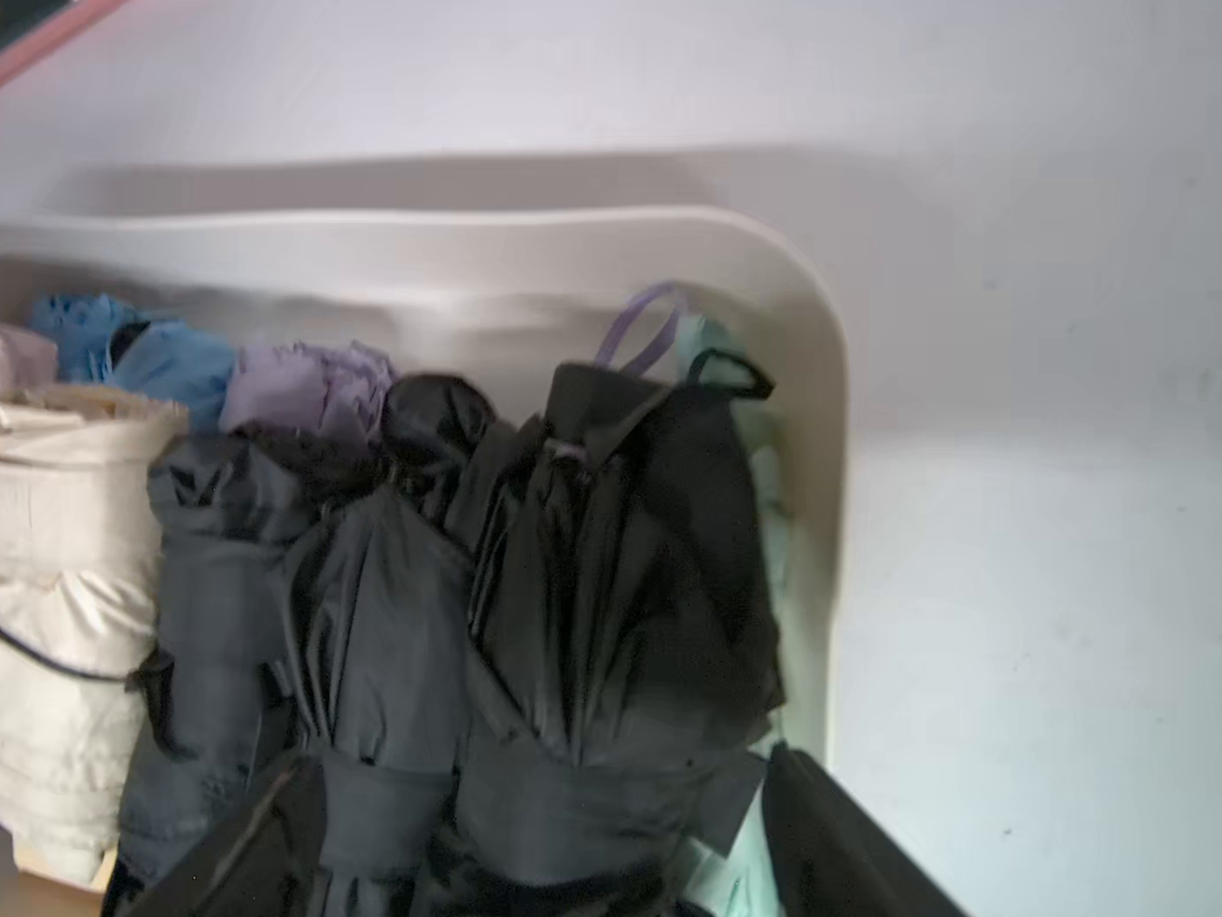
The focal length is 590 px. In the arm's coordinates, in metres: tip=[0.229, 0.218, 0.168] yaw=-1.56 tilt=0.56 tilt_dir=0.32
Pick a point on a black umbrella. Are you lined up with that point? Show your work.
Black umbrella: at (603, 563)
Where the gripper would land: (576, 689)
Gap right in the image ≈ 0.006 m
Gap up in the image ≈ 0.027 m
Image right, in the arm's axes = (cos(yaw), sin(yaw)) = (cos(-1.56), sin(-1.56)) = (0.011, -1.000)
Image up, in the arm's axes = (-sin(yaw), cos(yaw)) = (1.000, 0.011)
Move = gap right · image right + gap up · image up = 0.006 · (0.011, -1.000) + 0.027 · (1.000, 0.011) = (0.027, -0.006) m
Target = tip + move = (0.229, 0.218) + (0.027, -0.006) = (0.256, 0.212) m
Length of the move = √(0.027² + (-0.006)²) = 0.028 m
Lined up (within 0.02 m)? 0.028 ≥ 0.02, so no
